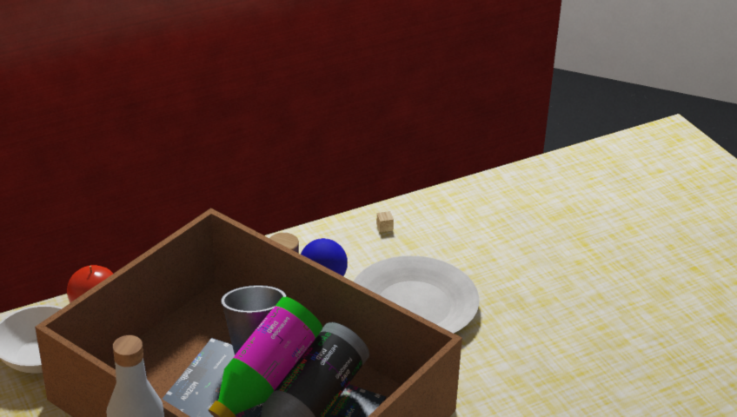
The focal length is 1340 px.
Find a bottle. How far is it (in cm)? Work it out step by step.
Pixel: (266, 358)
Edges: (241, 347), (282, 380)
Size in the image = √((282 - 241)² + (380 - 347)²) = 53 px
True size ≈ 5.9 cm
Distance from the camera = focal length · true size / size in the image = 1340 · 5.9 / 53 = 149.2 cm
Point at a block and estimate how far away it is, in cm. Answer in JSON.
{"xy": [385, 221], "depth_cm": 191.2}
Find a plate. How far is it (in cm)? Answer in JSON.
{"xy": [424, 288], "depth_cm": 181.6}
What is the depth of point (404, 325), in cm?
160.9
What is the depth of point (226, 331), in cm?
174.0
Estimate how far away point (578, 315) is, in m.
1.785
